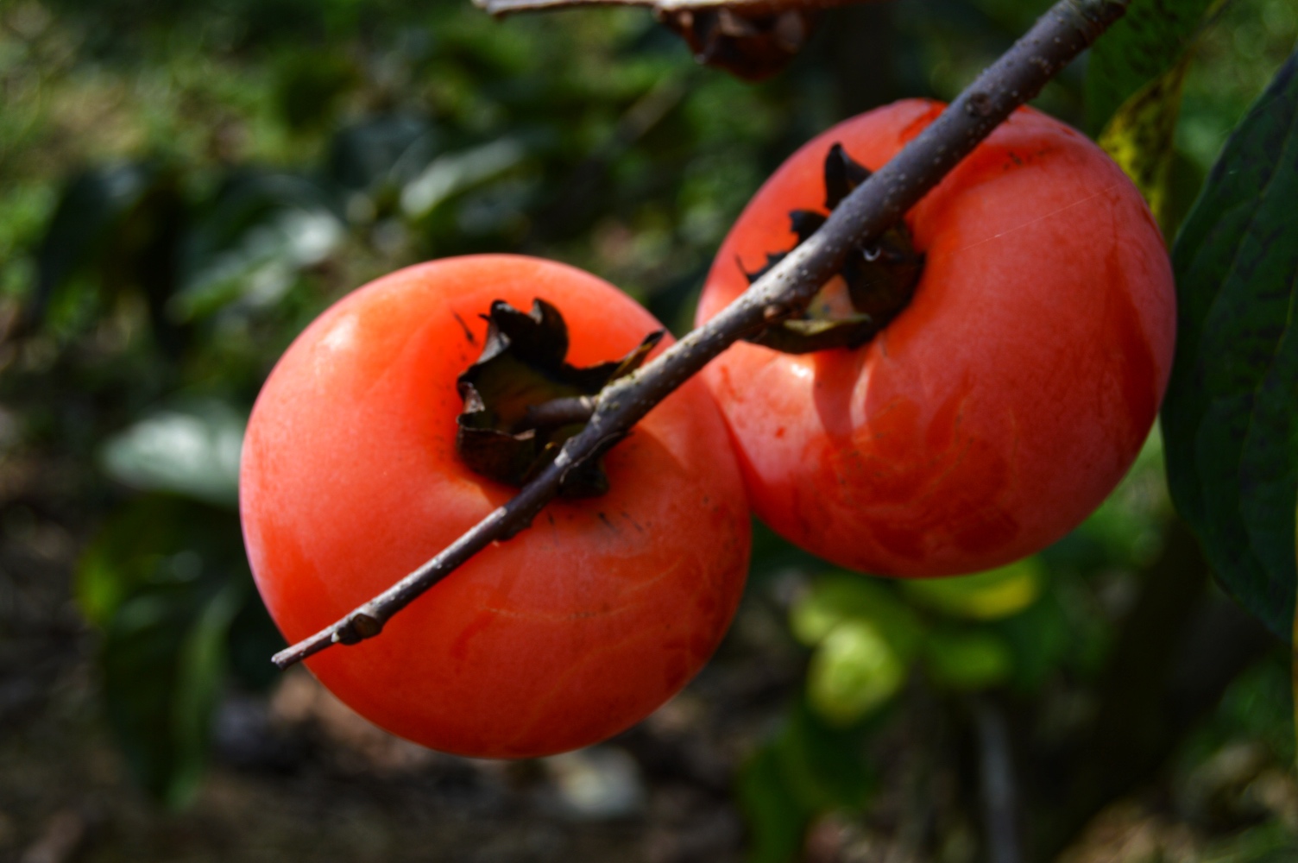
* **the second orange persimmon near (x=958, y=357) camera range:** 24.1 cm
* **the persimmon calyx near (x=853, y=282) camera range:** 24.5 cm
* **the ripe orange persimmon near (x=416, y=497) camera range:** 23.9 cm
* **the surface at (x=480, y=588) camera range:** 23.6 cm
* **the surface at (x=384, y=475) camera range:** 24.0 cm
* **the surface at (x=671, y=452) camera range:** 25.3 cm
